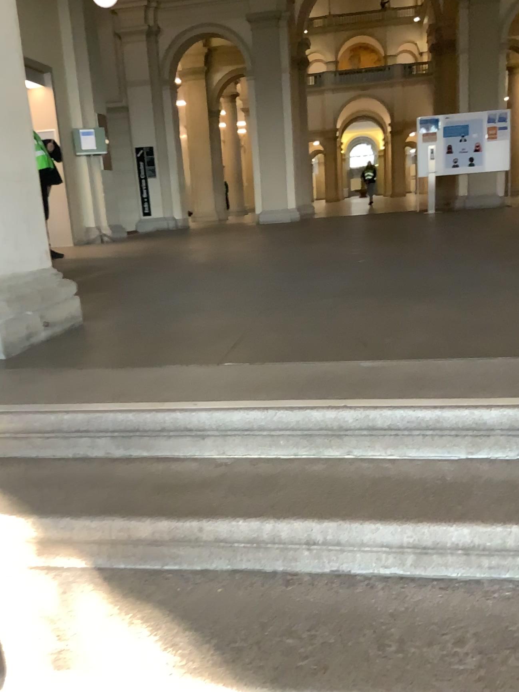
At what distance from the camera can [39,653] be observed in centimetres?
125

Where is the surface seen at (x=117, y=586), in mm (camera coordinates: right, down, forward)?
(-315, 534, 1419)

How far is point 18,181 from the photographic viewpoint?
2.60 m

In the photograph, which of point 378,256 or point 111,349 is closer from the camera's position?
point 111,349

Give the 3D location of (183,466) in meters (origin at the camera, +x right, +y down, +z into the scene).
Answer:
(-0.20, 0.31, 1.67)

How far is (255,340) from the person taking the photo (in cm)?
235

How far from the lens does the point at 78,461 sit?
175 centimetres

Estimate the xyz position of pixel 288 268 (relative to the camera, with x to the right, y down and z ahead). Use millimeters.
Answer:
(198, -525, 4352)

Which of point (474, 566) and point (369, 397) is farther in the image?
point (369, 397)

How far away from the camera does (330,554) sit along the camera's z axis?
1387mm

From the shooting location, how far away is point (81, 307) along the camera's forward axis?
133 inches

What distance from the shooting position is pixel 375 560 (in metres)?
1.37

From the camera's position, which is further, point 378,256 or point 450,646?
point 378,256

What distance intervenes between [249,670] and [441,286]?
254cm

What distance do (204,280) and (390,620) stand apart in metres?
3.03

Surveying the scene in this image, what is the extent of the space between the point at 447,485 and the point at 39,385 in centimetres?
122

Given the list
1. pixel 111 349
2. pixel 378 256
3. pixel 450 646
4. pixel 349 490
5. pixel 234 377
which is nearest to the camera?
pixel 450 646

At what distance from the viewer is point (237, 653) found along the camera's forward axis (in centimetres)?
120

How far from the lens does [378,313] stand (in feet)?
8.90

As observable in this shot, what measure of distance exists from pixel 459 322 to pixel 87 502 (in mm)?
1573

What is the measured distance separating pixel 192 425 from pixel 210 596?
47 cm

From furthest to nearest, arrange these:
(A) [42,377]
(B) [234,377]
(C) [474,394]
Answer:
(A) [42,377] → (B) [234,377] → (C) [474,394]

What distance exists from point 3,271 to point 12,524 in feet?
4.16
